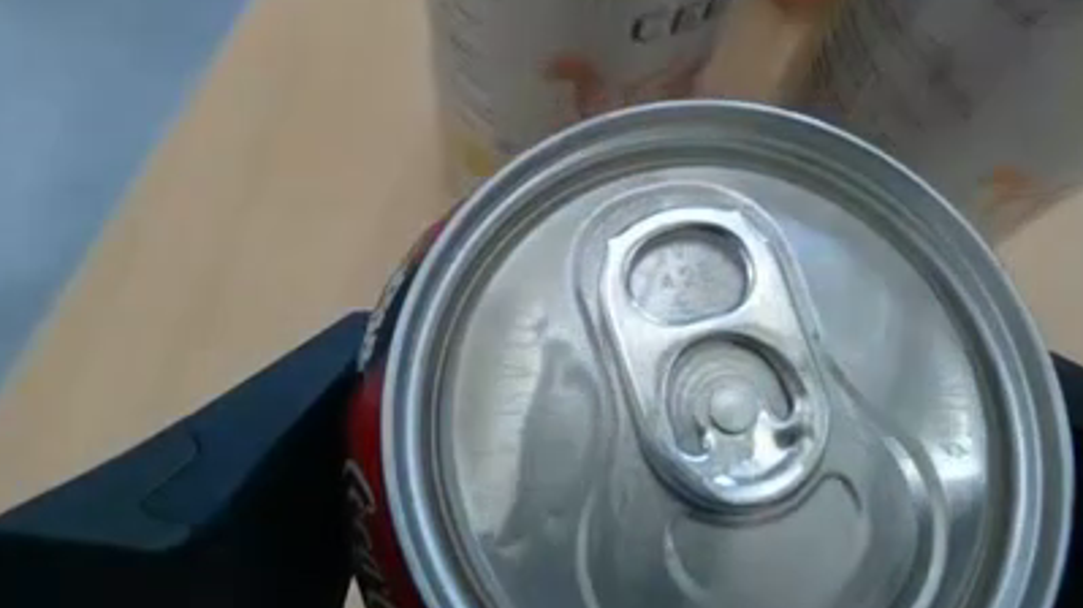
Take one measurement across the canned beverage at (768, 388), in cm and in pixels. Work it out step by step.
Physical size ≈ 5.9 cm
Endpoints: (363, 384), (1057, 391)
Size in pixels = sqrt((1057 - 363)^2 + (391 - 384)^2) = 694 px
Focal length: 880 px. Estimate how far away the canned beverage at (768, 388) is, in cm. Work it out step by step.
Depth = focal length * physical size / size in pixels = 880 * 5.9 / 694 = 7.5 cm
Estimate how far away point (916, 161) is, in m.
0.142
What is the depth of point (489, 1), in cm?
13.1
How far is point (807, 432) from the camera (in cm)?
7.2
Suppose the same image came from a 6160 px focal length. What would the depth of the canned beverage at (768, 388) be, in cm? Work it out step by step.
Depth = focal length * physical size / size in pixels = 6160 * 5.9 / 694 = 52.4 cm
